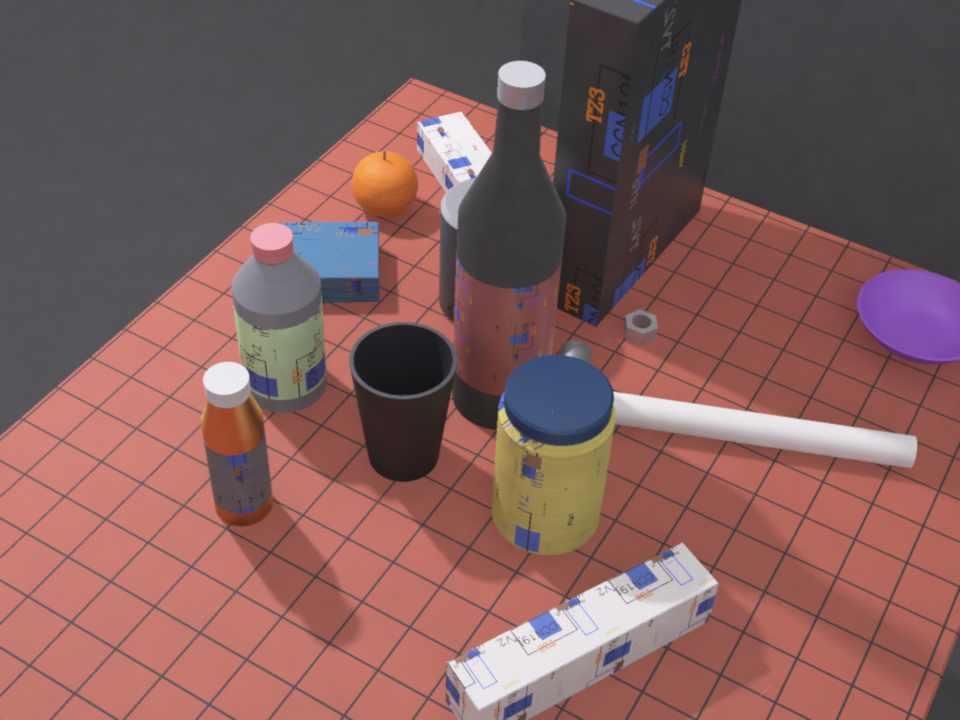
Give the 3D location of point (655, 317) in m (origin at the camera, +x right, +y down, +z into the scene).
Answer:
(0.147, -0.036, 1.112)

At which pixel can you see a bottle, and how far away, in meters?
(280, 323), 0.971 meters

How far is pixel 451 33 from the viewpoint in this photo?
105.44 inches

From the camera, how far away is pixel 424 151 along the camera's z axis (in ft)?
4.150

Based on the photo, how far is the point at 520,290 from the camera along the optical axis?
931 millimetres

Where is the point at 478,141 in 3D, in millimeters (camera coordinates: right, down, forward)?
(-1, -205, 1242)

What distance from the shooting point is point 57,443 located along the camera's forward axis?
1.010m

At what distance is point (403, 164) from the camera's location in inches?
46.64

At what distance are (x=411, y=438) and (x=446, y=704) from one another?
0.627 feet

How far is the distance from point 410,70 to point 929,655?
1892 millimetres

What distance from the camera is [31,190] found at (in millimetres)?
2280

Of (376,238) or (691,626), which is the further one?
(376,238)

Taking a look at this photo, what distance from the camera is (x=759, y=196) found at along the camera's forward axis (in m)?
1.565

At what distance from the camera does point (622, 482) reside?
1.003m

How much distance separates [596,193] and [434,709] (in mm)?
411

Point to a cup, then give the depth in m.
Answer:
(403, 420), 0.934 m

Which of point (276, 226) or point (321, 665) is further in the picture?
point (276, 226)

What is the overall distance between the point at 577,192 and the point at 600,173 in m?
0.032
